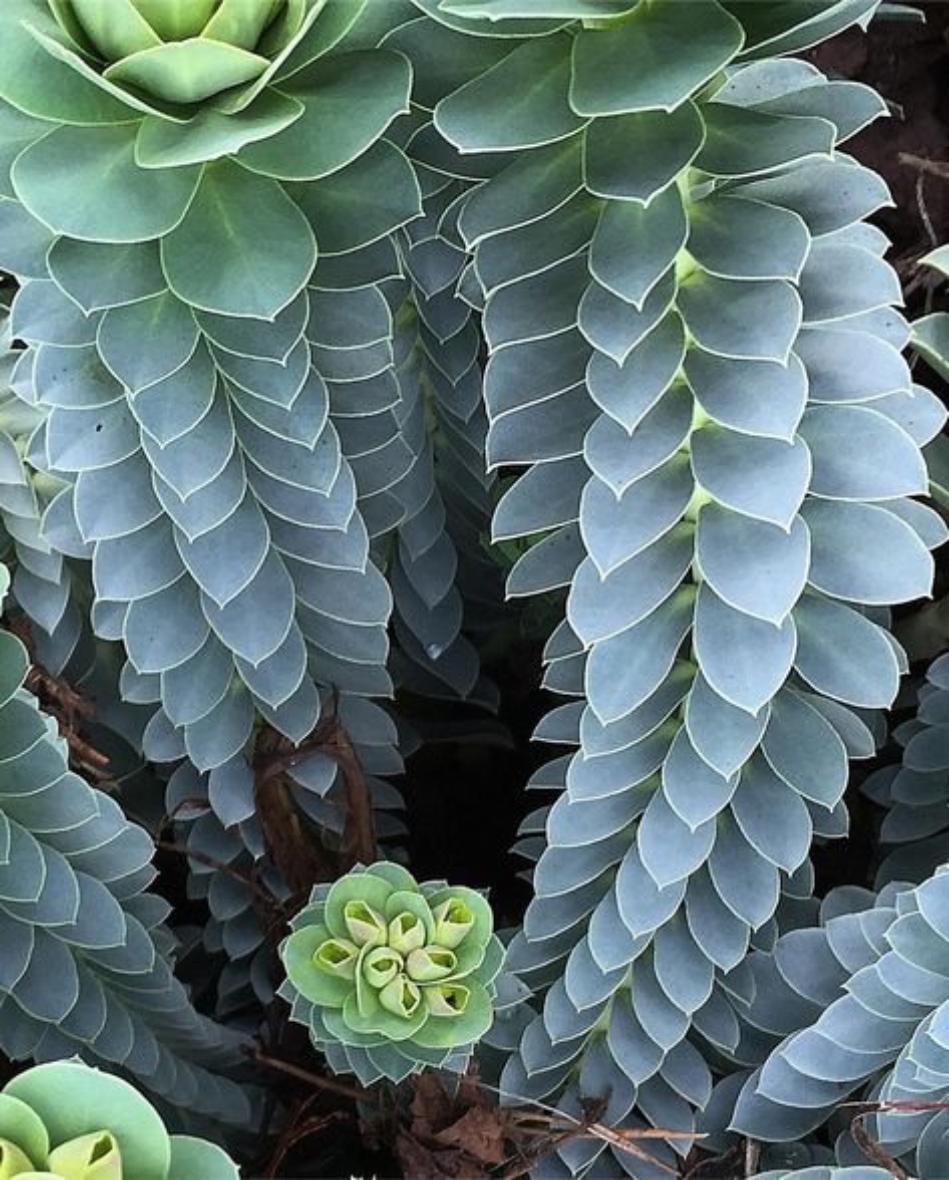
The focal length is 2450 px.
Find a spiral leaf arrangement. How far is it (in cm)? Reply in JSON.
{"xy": [394, 972], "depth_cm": 32.0}
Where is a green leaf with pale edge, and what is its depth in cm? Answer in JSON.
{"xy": [101, 185], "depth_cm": 28.9}
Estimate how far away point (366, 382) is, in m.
0.34
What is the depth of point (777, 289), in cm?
29.6
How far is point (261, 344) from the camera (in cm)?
31.1
